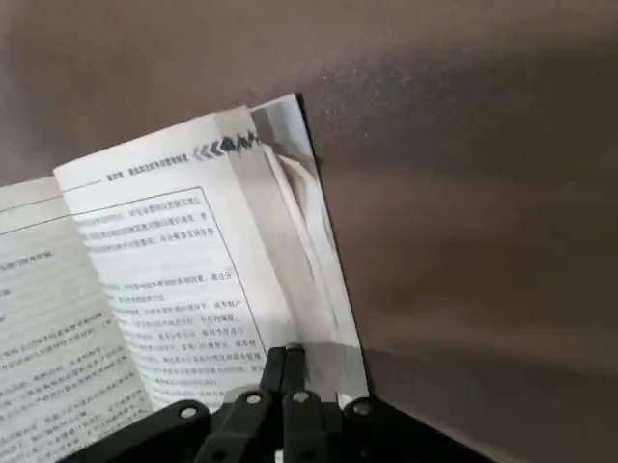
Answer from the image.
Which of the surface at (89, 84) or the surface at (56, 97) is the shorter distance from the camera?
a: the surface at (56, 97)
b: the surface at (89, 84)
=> b: the surface at (89, 84)
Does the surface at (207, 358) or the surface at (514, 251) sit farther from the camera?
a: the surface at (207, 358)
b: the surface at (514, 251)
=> a: the surface at (207, 358)
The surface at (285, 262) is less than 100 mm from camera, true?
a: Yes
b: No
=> b: No
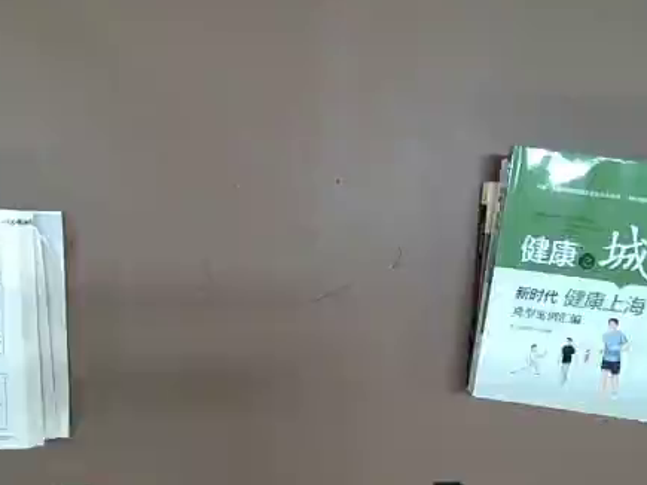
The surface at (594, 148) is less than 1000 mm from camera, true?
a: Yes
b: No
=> a: Yes
